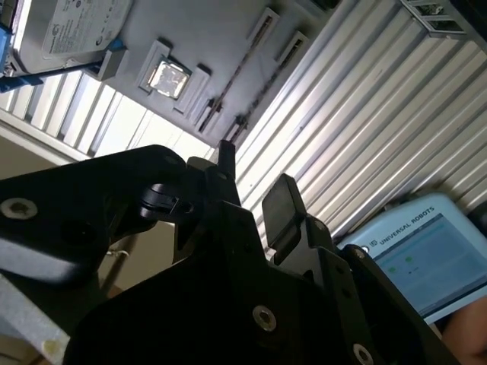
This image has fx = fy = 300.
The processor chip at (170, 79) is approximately 0.033 m in width.
